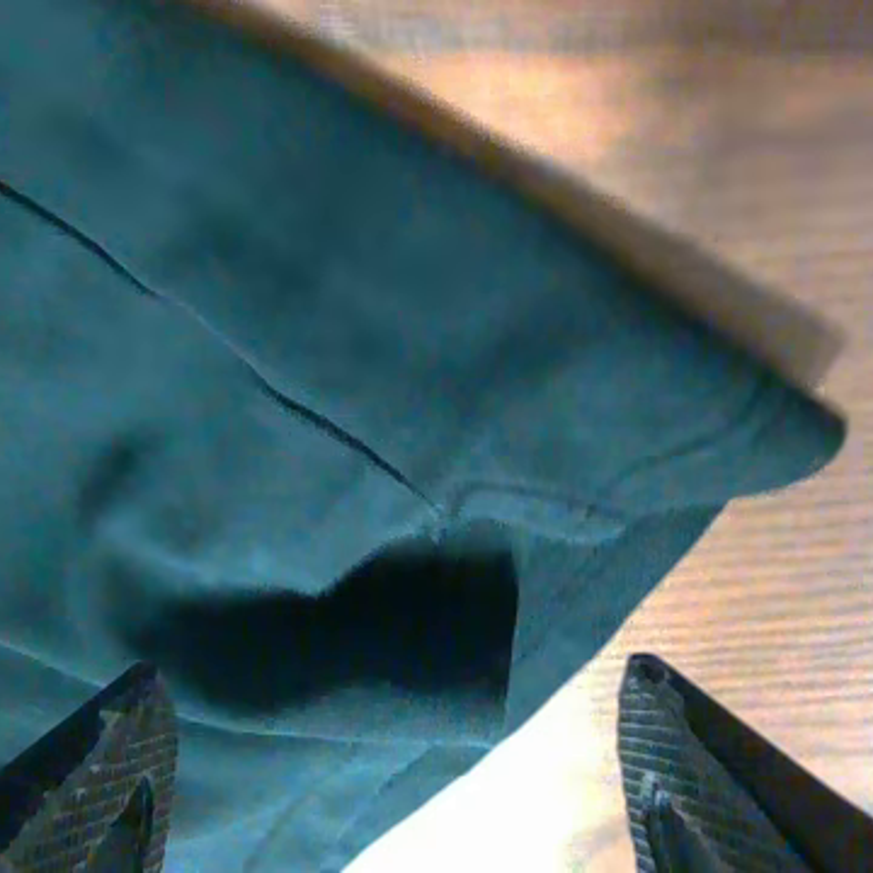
Depth estimate for the black T-shirt @ [107, 364], please. Use a full sentence.
=> By my estimate, the black T-shirt @ [107, 364] is 154 millimetres from the camera.
How much do the fingers need to go left or right to get in line with the black T-shirt @ [107, 364]? Use a full sentence.
=> The arm's lateral step to align the jaws with the black T-shirt @ [107, 364] is 56 millimetres to the left.
In this camera frame, is the black T-shirt @ [107, 364] above or below where the gripper is pointing, i.e. should it move up or down? Use a full sentence.
=> Per the wrist feed, pointing the jaws at the black T-shirt @ [107, 364] needs a move up.
